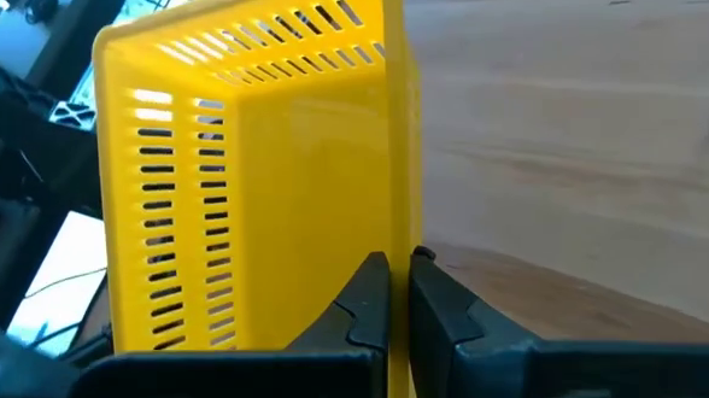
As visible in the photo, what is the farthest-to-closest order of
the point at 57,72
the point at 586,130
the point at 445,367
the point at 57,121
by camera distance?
1. the point at 57,72
2. the point at 57,121
3. the point at 586,130
4. the point at 445,367

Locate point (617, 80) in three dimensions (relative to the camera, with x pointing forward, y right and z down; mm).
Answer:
(274, 187, -84)

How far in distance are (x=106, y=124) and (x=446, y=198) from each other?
0.235 metres

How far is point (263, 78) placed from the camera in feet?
0.612

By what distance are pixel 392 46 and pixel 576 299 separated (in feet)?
0.695

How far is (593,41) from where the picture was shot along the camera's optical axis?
0.294 metres

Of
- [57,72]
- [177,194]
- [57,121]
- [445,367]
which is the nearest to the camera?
[445,367]

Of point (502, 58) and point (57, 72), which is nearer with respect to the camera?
point (502, 58)

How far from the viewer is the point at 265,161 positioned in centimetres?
19.3

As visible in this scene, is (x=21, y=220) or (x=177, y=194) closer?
(x=177, y=194)

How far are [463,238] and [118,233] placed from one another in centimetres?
22.4

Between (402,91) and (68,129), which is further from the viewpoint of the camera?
(68,129)

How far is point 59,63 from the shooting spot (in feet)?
2.057

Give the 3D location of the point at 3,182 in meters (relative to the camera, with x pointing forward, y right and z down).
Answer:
(0.631, -0.568, -0.026)

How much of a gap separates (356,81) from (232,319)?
130 millimetres

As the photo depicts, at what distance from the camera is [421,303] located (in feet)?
0.257

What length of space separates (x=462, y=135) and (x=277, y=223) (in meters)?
0.196

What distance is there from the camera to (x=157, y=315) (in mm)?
169

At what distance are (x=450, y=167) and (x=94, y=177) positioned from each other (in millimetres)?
304

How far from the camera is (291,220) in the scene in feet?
0.617

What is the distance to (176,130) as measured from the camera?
0.179 meters

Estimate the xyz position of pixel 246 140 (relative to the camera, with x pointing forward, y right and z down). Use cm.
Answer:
(19.7, -5.4, -2.9)

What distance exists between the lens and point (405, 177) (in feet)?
0.329
